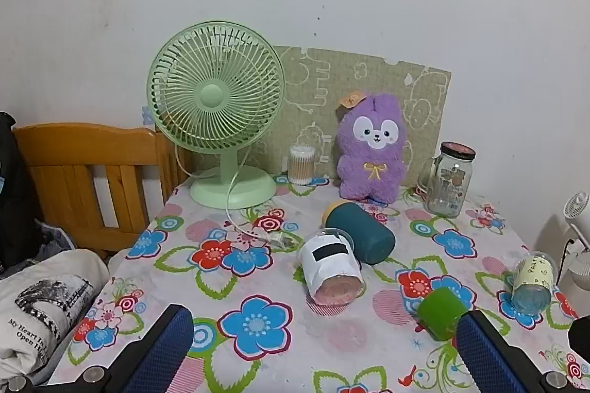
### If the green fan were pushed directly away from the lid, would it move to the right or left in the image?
left

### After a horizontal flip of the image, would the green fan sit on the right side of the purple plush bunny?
yes

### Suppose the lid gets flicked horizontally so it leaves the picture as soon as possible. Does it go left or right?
right

